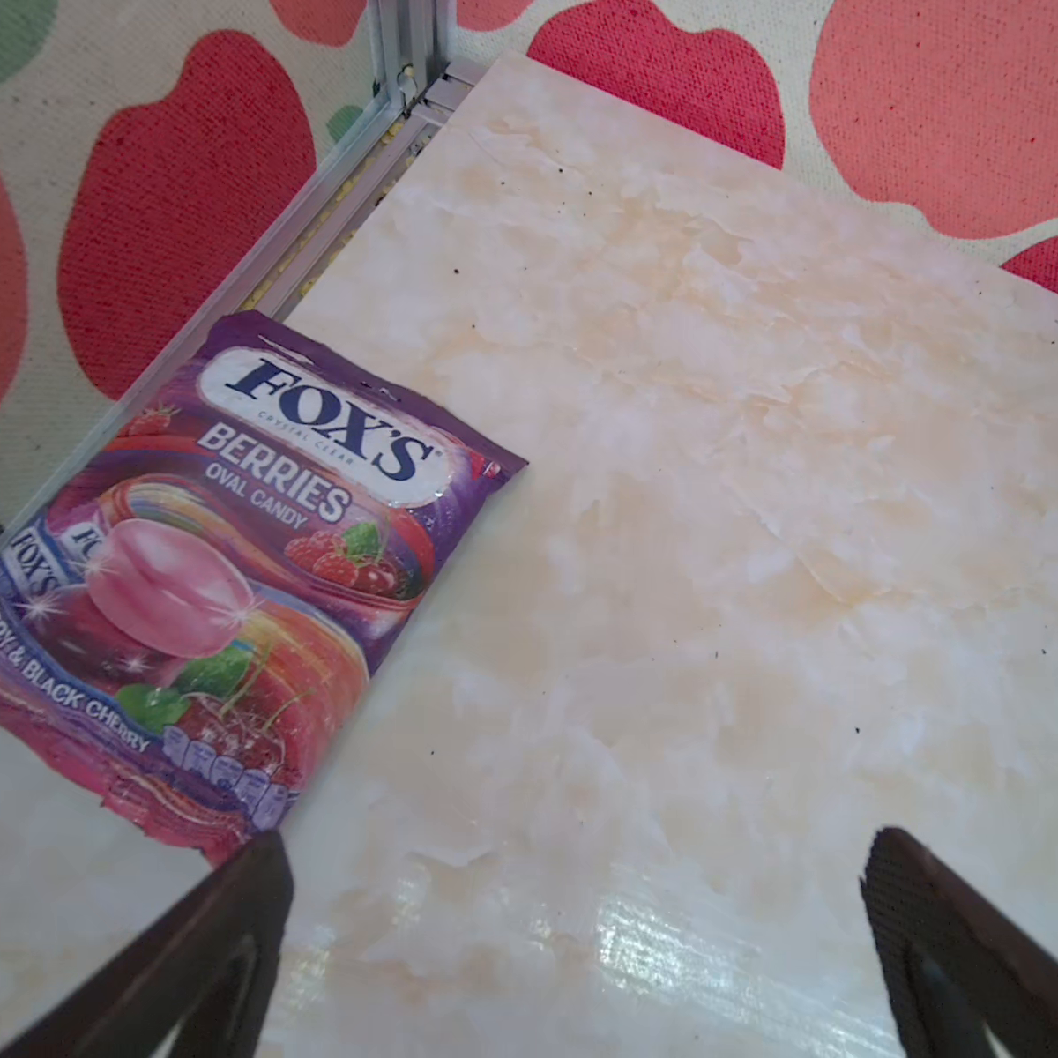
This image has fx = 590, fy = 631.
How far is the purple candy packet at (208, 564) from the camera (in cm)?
18.4
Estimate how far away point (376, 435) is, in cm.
21.7
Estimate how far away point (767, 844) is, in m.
0.209
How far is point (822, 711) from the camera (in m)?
0.233
